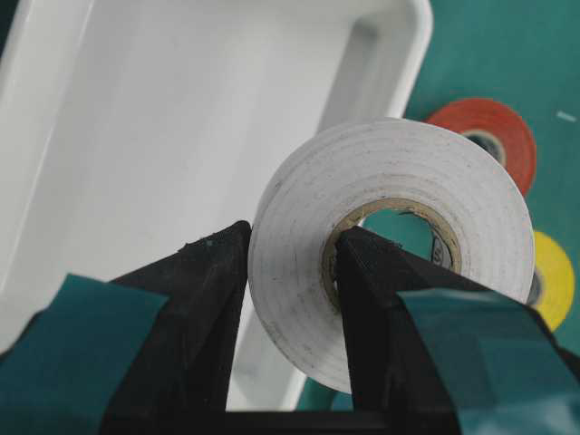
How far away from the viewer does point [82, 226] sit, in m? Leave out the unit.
0.362
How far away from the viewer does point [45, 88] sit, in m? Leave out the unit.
0.338
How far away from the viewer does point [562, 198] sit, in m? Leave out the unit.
0.372
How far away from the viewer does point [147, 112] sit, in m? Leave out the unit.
0.356
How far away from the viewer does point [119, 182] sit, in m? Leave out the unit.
0.360
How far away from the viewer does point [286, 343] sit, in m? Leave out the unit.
0.153
